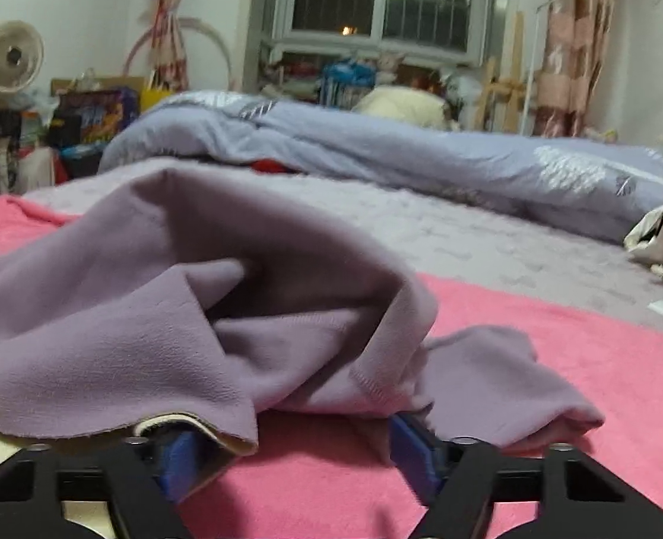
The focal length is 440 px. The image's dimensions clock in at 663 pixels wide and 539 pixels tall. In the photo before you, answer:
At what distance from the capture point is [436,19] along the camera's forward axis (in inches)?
108.59

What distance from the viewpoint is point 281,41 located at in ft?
9.391

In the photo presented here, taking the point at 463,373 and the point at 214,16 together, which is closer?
the point at 463,373

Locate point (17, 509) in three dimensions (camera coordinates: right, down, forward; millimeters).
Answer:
(-52, 39, 52)

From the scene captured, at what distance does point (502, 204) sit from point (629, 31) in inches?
82.99

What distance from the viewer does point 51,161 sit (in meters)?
1.503

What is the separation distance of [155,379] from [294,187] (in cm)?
72.8

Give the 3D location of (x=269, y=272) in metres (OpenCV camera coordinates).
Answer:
(-0.027, 0.001, 0.196)

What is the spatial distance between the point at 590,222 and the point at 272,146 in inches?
29.86

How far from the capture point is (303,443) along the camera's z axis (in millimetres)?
203

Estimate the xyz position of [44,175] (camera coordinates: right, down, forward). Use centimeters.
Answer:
(-112.5, -40.7, 147.2)

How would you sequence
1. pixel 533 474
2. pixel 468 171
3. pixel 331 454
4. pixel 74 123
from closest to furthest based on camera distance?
pixel 533 474 → pixel 331 454 → pixel 468 171 → pixel 74 123

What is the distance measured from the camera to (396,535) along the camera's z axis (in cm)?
15.7

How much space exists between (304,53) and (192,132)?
227.9cm

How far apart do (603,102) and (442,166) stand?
1.830 meters

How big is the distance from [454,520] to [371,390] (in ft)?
0.343

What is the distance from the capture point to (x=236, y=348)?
17.5 centimetres

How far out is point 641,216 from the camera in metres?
0.859

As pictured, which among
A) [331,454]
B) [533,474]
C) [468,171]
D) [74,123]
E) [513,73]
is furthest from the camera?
[513,73]

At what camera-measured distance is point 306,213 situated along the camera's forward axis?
0.182m

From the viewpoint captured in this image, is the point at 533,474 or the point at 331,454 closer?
the point at 533,474

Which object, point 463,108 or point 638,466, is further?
point 463,108

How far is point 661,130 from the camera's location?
1.696m
